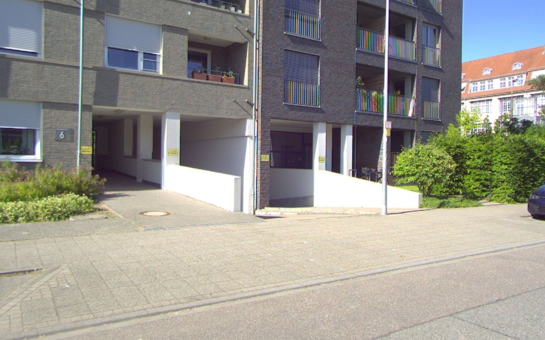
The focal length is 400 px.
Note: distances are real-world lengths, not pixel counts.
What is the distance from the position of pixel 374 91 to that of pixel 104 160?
1595 cm

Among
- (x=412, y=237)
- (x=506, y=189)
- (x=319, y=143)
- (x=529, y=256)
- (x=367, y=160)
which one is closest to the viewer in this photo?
(x=529, y=256)

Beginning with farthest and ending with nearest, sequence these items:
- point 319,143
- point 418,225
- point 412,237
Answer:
point 319,143 > point 418,225 > point 412,237

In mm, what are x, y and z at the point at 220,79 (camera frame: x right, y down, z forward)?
(-2118, -3550, 15970)

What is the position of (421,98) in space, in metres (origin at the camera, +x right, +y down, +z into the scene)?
(8.35, -3.86, 22.85)

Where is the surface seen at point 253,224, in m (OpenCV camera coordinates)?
(-0.43, 1.15, 8.71)

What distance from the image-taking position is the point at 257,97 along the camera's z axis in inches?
645

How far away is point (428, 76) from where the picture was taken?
23.1m

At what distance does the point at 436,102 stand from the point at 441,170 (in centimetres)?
996

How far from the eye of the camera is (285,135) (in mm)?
26622

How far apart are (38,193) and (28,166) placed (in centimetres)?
290

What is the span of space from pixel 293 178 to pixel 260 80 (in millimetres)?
5334

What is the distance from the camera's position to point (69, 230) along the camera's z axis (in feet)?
23.5

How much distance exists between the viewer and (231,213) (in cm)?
1010

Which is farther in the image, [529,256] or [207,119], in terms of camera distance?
[207,119]

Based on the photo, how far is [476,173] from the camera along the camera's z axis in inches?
677

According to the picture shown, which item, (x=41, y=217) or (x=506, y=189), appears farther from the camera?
(x=506, y=189)

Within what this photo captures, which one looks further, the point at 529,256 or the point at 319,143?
the point at 319,143

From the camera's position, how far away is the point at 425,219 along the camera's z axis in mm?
10363

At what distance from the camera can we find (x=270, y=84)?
661 inches

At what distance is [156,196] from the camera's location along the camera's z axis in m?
12.2

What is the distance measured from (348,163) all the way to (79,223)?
14007 millimetres

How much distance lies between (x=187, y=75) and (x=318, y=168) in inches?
279
